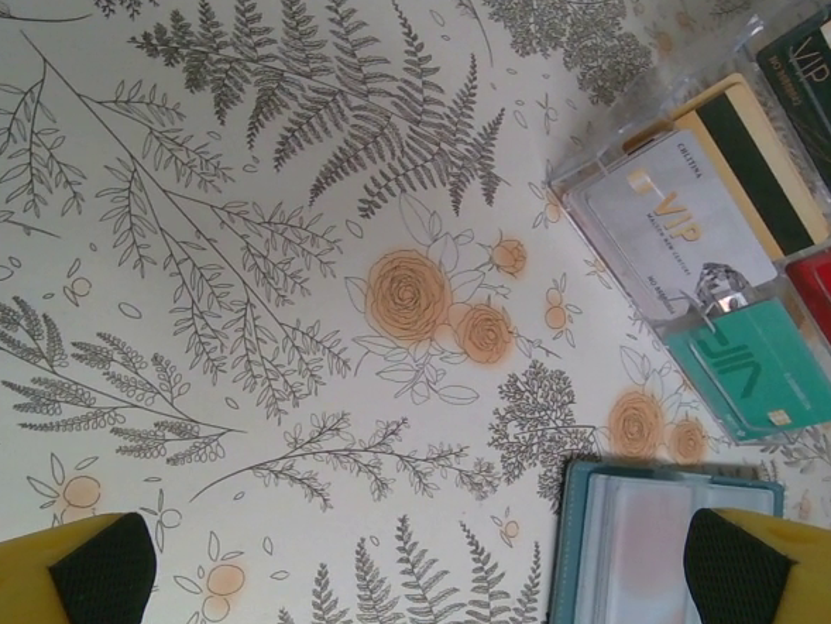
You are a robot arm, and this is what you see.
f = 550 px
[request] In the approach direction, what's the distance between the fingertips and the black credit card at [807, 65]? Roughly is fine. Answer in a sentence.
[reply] It's 19 centimeters.
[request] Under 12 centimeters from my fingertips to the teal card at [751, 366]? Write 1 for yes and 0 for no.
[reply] 0
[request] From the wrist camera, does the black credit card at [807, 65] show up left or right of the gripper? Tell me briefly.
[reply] Right, I think.
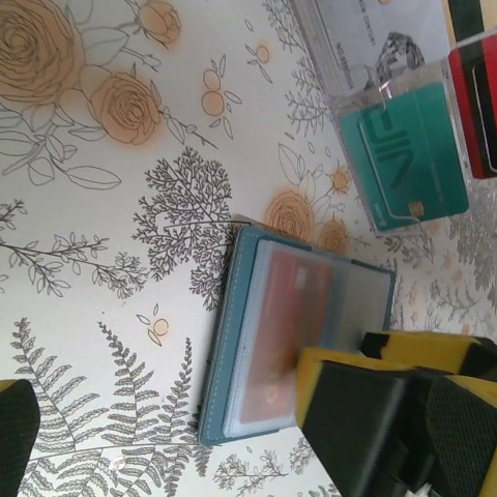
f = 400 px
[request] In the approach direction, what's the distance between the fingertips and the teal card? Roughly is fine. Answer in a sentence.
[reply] It's 17 centimeters.
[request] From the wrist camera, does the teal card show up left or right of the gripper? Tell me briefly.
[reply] Right, I think.
